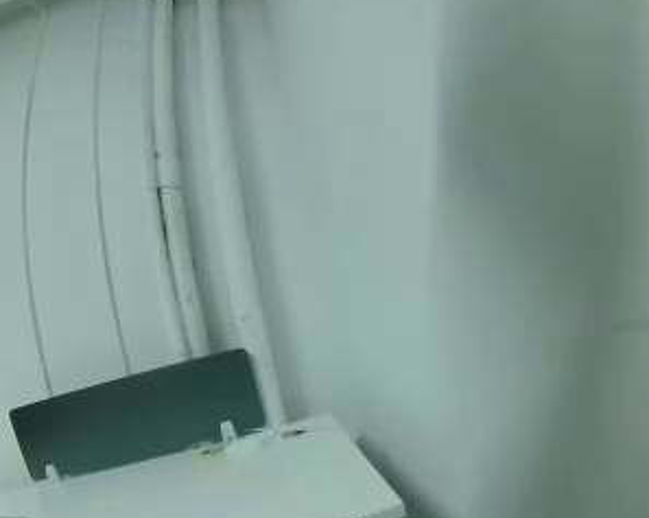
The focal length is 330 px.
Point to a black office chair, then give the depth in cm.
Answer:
I can't tell, because I don't see any black office chair.
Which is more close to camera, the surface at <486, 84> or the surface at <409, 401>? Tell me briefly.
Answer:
The closer one is the surface at <486, 84>.
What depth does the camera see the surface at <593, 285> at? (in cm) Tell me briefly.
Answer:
It's about 20.6cm away.
